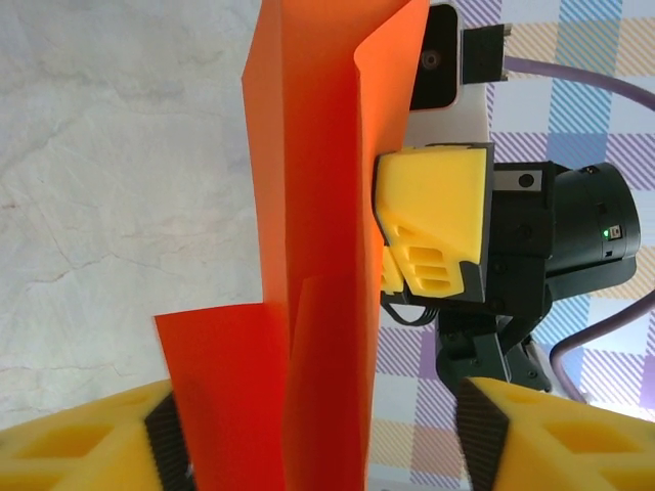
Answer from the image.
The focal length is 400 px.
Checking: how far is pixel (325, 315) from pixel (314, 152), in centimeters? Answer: 3.6
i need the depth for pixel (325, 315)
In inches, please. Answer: 3.2
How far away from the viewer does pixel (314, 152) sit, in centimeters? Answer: 8.9
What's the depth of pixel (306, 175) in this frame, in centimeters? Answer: 8.8
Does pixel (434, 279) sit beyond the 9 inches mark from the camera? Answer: No
